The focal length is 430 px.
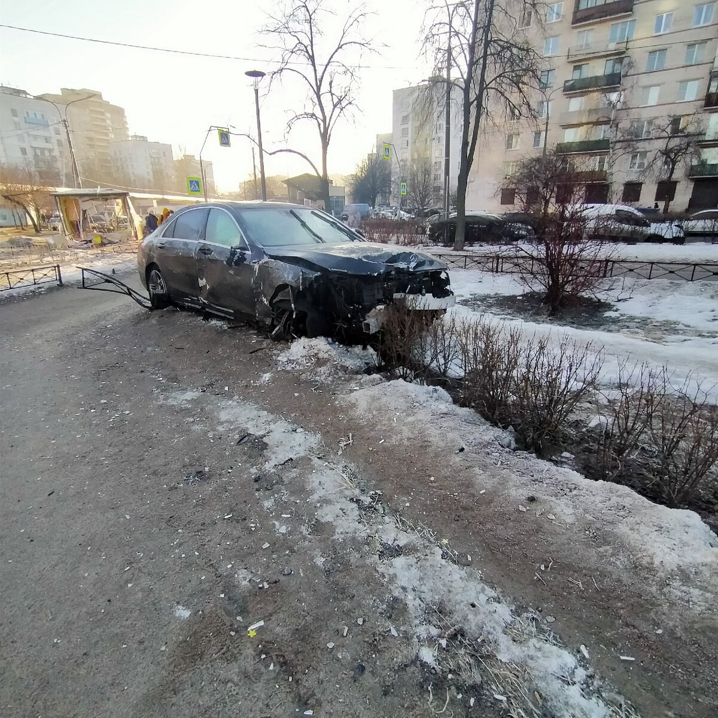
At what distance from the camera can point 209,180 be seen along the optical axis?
69438mm

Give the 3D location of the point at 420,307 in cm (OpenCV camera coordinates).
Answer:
(64, -53, 446)

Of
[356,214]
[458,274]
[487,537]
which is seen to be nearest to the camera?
[487,537]

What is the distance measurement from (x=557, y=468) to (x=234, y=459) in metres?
2.13

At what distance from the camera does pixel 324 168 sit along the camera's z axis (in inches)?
774

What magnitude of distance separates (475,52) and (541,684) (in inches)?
714

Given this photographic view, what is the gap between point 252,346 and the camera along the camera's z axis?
5230 mm

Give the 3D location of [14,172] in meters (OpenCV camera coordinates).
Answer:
(-32.03, -17.36, 39.84)

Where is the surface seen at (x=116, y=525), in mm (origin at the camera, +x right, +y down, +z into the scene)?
(-1361, 933, 2412)

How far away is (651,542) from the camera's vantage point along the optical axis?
2.00 metres

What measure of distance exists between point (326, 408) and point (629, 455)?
7.34 ft

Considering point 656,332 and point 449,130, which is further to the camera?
point 449,130

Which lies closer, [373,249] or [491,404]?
[491,404]

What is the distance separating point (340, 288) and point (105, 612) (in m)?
3.27

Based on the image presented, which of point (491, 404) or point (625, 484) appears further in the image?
point (491, 404)

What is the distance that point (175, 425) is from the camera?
11.7ft

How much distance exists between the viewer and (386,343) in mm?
4254

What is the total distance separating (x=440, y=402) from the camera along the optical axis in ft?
11.5

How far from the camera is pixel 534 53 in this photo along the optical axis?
49.2 ft

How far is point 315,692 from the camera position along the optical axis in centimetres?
153

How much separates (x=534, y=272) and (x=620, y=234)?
10849 mm

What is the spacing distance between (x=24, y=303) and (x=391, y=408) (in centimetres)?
930

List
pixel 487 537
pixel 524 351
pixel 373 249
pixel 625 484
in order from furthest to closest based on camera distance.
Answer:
1. pixel 373 249
2. pixel 524 351
3. pixel 625 484
4. pixel 487 537
